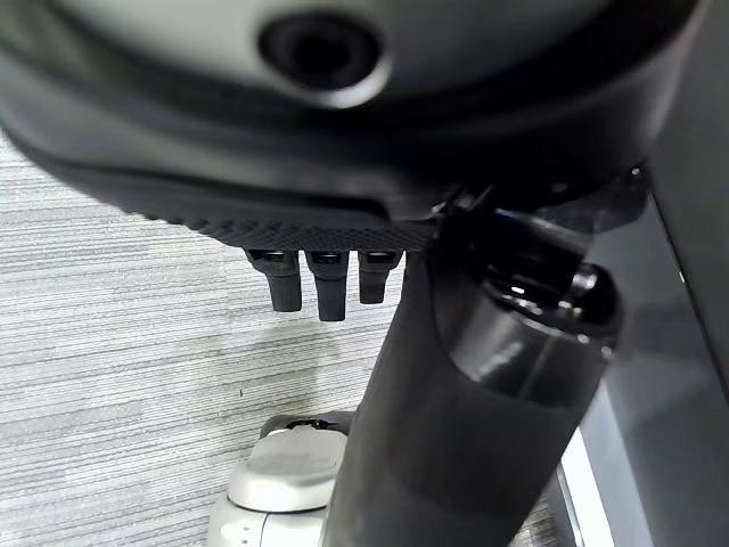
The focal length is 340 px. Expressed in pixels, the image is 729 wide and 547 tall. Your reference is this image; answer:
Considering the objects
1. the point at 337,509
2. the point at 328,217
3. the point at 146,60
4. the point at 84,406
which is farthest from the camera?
the point at 84,406

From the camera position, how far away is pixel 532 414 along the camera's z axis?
0.064 meters

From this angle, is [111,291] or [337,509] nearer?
[337,509]

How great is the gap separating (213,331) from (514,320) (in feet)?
1.895

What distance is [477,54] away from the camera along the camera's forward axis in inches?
1.74

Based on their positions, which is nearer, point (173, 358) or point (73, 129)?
point (73, 129)

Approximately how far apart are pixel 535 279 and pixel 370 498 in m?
0.066

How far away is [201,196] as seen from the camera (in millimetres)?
57

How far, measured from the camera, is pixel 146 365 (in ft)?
1.719

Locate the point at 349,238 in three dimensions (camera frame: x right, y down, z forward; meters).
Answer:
(-0.007, -0.011, 0.080)

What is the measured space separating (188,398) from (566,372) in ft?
1.932

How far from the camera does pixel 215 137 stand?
1.99 inches

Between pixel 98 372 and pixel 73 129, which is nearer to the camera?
pixel 73 129

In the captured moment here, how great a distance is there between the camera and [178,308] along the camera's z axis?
54.9cm

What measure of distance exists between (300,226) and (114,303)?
60.7 cm

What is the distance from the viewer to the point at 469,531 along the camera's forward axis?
7.6cm

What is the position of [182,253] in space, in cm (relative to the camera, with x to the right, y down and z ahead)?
(-32.6, -5.5, 56.9)

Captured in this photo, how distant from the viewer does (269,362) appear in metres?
0.561

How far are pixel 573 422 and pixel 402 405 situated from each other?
1.31 inches

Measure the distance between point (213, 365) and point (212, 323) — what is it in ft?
0.218

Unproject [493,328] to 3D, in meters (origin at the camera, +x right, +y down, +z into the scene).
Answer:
(0.020, 0.007, 0.060)

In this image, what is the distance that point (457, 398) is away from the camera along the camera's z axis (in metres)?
0.066

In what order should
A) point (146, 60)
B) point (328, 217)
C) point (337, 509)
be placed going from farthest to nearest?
point (337, 509), point (328, 217), point (146, 60)
